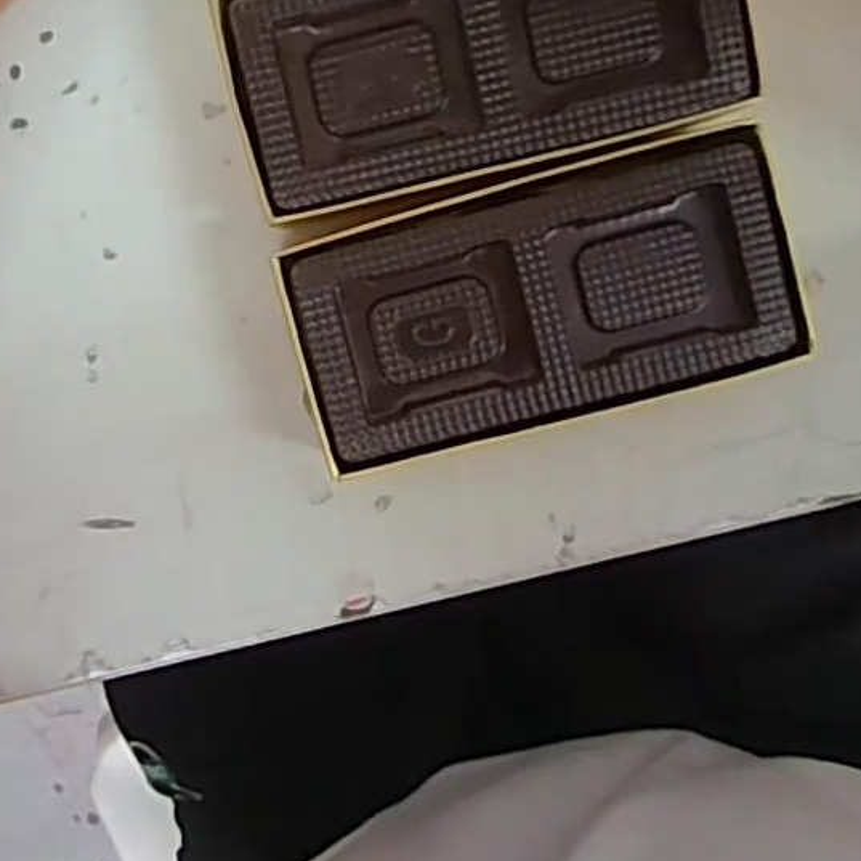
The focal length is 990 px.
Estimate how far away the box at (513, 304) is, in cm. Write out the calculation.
Edges: (302, 368), (788, 236)
Physical size ≈ 12.1 cm
Size in the image = √((788 − 302)² + (368 − 236)²) = 504 px
Depth = focal length × physical size / size in the image = 990 × 12.1 / 504 = 23.8 cm
